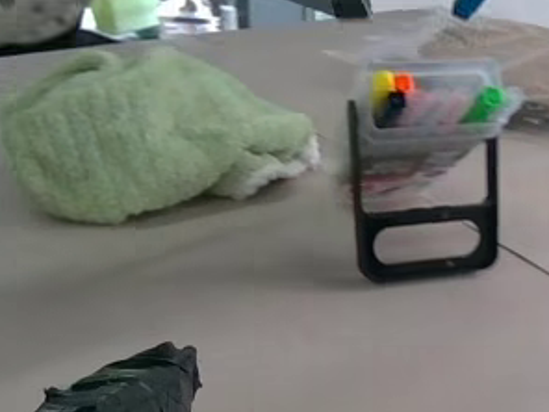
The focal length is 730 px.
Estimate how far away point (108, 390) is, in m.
0.08
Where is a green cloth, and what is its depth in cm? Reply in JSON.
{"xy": [115, 138], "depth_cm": 38.5}
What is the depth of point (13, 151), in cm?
38.5
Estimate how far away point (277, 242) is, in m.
0.38
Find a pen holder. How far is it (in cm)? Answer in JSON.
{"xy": [481, 214], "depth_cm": 36.0}
